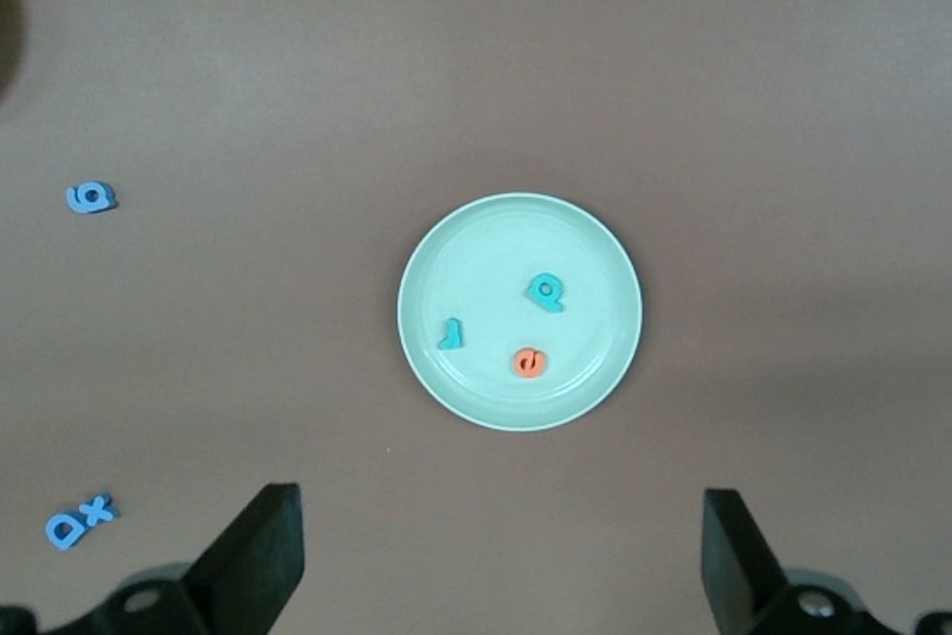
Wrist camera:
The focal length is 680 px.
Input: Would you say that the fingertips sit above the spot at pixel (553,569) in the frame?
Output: yes
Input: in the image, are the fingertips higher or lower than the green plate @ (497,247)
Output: lower
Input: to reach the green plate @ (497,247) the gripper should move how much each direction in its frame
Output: 3.2cm left / 2.0cm up / 40.5cm forward
